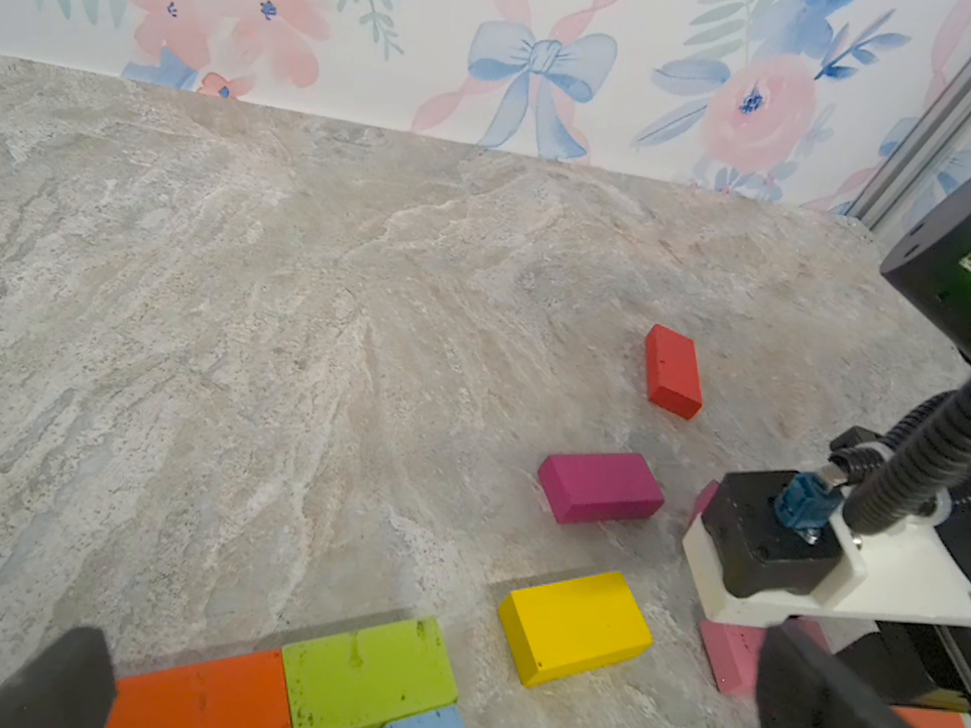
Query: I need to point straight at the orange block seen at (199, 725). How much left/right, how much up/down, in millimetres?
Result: 72 millimetres to the left and 121 millimetres down.
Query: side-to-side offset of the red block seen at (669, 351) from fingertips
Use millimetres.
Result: 147 millimetres to the right.
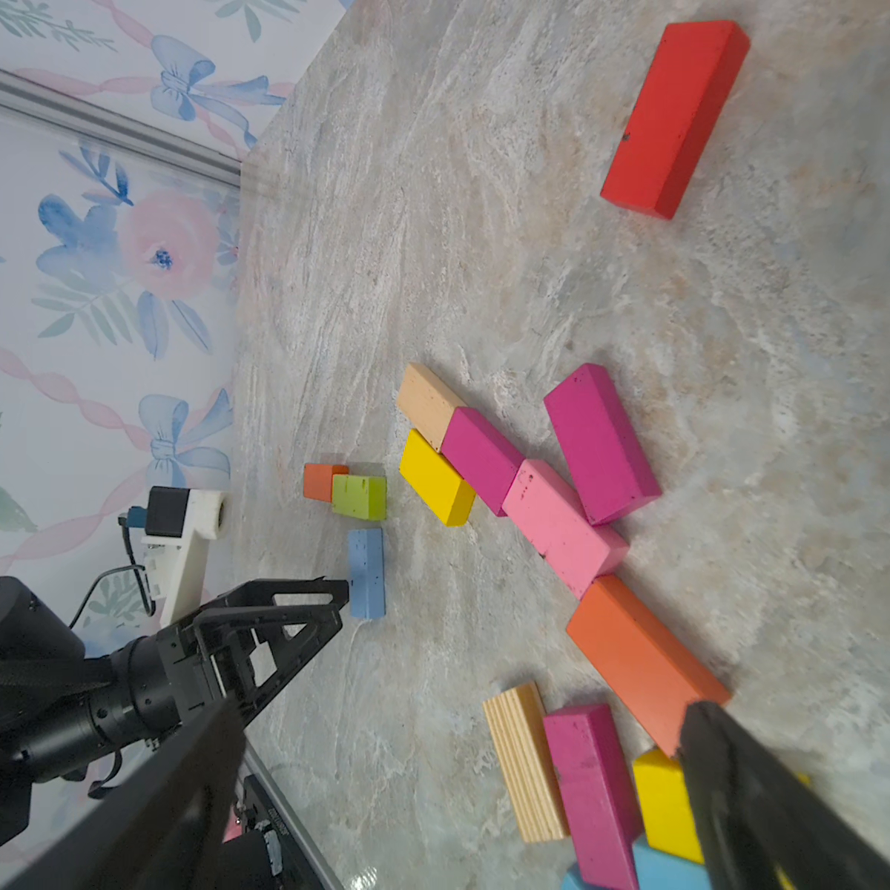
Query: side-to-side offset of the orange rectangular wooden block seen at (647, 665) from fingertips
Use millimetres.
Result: 67 millimetres to the right.
